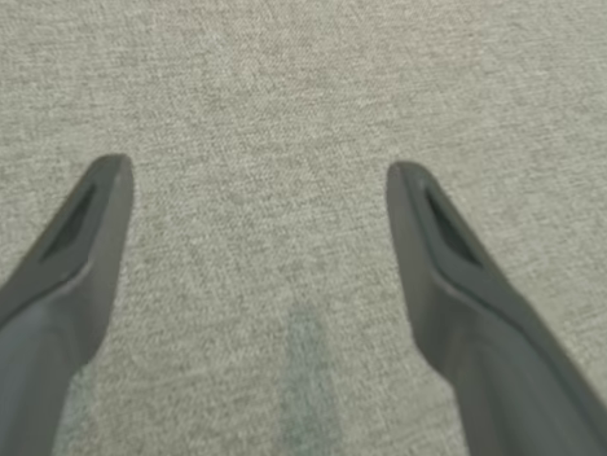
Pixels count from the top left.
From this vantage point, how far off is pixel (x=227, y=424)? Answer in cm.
12.0 cm
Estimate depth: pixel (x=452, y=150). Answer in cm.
16.8 cm
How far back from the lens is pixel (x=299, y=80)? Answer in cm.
16.1 cm
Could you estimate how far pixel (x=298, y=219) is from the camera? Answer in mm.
143 mm
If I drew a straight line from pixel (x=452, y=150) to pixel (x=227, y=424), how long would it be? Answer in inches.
3.6 in
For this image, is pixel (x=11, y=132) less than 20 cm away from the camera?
yes
